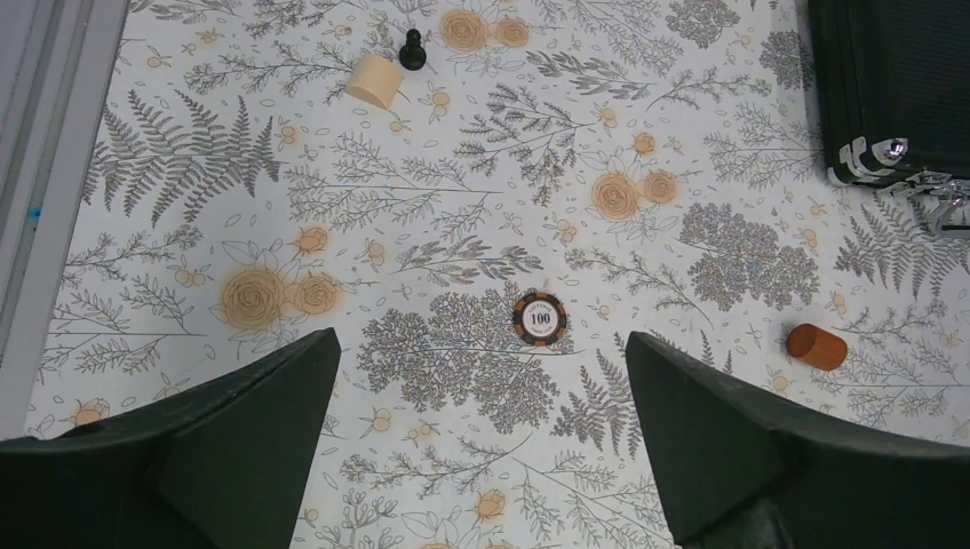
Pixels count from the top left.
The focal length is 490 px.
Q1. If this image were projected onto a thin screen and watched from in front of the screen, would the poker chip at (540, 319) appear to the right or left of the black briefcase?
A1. left

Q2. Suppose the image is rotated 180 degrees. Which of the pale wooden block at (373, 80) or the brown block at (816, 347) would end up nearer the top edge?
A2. the brown block

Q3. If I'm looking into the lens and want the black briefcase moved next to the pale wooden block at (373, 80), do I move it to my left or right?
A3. right

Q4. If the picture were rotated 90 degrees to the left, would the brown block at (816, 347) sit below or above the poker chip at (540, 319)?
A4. above

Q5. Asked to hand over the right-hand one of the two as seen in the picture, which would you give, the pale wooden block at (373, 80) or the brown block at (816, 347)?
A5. the brown block

